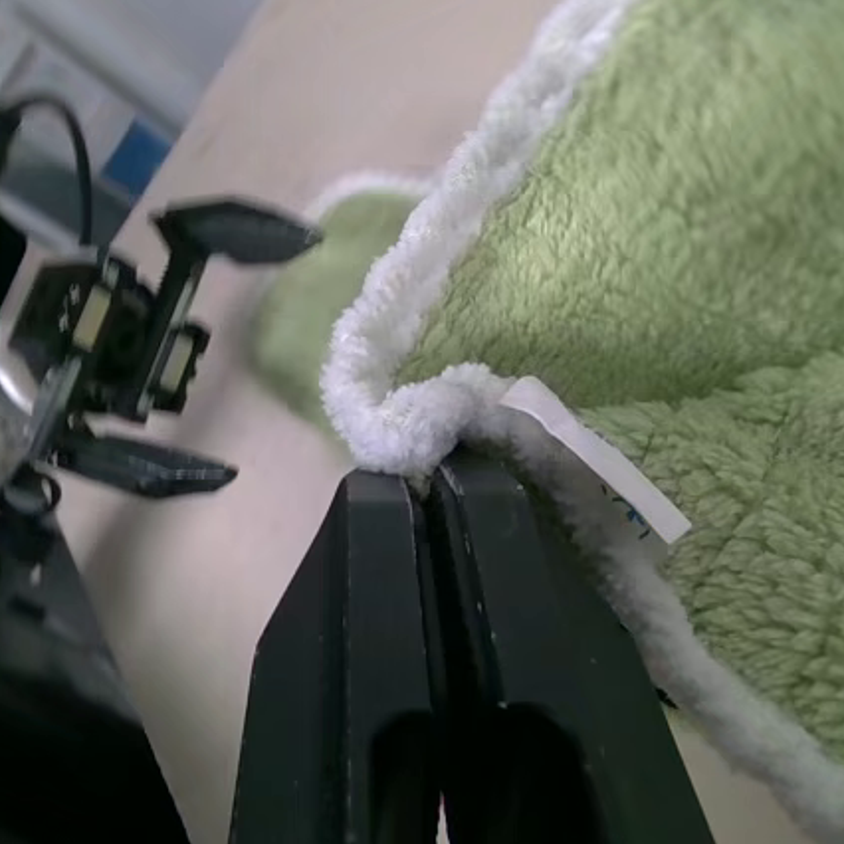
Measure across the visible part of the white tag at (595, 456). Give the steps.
Physical size ≈ 2.3 cm
Edge pixels: (513, 387), (686, 532)
Size in pixels = sqrt((686 - 513)^2 + (532 - 387)^2) = 226 px
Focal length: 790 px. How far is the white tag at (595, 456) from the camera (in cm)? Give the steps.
Distance = focal length * physical size / size in pixels = 790 * 2.3 / 226 = 8.0 cm
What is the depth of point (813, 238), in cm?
9.6
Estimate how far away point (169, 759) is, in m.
0.292
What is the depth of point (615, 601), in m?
0.080
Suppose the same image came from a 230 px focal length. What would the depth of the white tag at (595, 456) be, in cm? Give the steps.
Distance = focal length * physical size / size in pixels = 230 * 2.3 / 226 = 2.3 cm
